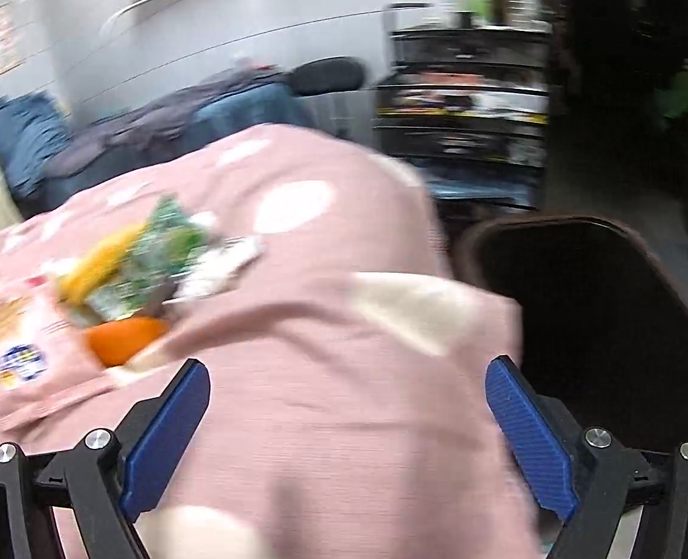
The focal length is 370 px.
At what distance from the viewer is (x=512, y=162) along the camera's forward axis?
23.61 inches

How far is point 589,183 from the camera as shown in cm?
168.7

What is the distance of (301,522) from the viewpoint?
0.117 meters

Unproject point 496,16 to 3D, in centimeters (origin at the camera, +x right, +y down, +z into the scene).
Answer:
(33.0, -56.3, 60.3)

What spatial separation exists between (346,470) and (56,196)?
191.0cm

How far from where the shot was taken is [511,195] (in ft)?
2.329

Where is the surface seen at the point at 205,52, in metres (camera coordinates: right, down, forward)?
(-0.653, -1.050, 1.421)

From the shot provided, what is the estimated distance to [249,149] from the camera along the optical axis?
1.408 ft

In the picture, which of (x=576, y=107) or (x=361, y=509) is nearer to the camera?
(x=361, y=509)

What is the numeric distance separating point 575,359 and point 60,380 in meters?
0.557

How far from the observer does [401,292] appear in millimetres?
202

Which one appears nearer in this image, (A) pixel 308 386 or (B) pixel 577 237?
(A) pixel 308 386

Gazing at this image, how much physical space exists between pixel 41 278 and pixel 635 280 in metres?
0.554

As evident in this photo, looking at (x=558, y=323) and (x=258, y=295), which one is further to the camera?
(x=558, y=323)

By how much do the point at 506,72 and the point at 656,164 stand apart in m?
2.172

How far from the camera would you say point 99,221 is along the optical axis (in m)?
0.421

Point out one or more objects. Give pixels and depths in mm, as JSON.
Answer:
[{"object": "dark bin", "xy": [612, 330], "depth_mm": 349}]

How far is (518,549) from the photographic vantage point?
5.18 inches
